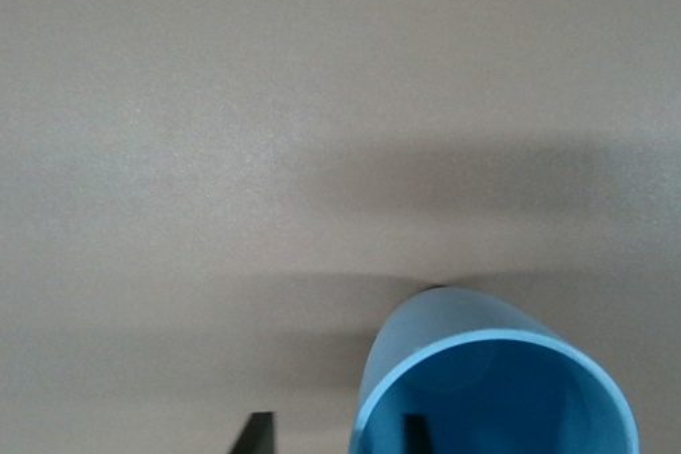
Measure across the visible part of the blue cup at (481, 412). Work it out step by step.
Physical size ≈ 6.9 cm
Edges: (352, 428), (622, 395)
Apparent size = √((622 - 352)² + (428 - 395)²) = 272 px
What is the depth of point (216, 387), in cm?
23.6
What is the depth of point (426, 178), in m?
0.22
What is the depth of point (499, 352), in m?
0.22
